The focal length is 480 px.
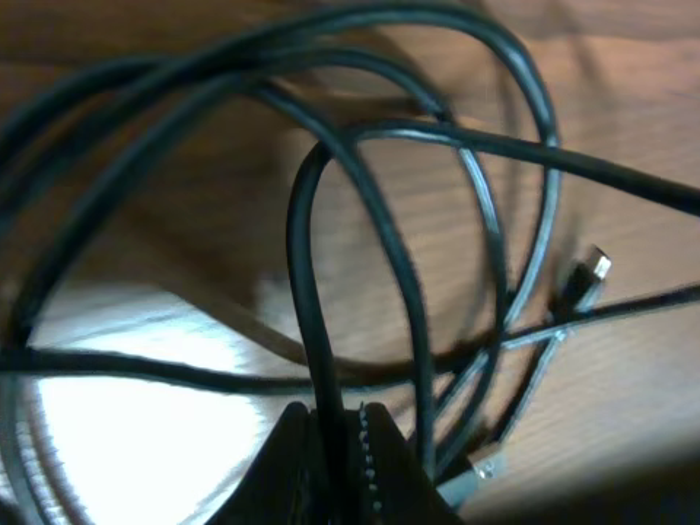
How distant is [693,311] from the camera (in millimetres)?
208

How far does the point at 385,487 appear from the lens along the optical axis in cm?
6.3

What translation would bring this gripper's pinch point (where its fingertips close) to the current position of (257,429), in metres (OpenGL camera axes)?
(-0.021, -0.010, -0.030)

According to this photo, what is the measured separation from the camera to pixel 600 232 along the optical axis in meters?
0.161

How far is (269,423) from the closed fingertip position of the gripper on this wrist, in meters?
0.037

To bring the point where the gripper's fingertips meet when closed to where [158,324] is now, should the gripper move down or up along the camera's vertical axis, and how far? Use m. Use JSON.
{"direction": "up", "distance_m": 0.020}

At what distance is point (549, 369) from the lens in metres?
0.175

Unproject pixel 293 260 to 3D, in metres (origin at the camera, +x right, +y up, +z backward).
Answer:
(-0.013, 0.001, -0.108)

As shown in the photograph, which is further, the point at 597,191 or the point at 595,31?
the point at 597,191

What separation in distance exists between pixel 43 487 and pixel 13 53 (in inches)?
3.58

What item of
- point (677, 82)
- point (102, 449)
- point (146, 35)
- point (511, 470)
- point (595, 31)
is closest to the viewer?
point (146, 35)

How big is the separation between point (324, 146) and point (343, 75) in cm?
1.6

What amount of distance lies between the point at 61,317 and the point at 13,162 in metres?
0.031

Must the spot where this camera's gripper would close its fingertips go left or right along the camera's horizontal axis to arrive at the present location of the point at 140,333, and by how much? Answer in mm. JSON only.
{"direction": "left", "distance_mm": 42}

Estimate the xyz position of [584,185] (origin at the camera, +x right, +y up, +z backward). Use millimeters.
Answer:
(73, 24, -150)

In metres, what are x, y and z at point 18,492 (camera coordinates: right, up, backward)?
(-0.072, -0.050, -0.099)

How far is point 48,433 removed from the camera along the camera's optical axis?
3.95 inches

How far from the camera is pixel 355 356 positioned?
13.1 centimetres

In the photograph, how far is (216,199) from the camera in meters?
0.100

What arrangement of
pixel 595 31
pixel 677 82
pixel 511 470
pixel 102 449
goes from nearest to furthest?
1. pixel 102 449
2. pixel 595 31
3. pixel 677 82
4. pixel 511 470

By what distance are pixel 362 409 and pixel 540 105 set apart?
0.303ft

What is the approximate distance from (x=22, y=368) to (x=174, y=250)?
3.7cm

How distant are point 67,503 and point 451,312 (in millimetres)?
110

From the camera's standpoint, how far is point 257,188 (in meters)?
0.103

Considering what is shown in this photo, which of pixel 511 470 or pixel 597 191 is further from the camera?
pixel 511 470

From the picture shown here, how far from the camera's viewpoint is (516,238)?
145mm

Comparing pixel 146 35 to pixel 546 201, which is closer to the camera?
pixel 146 35
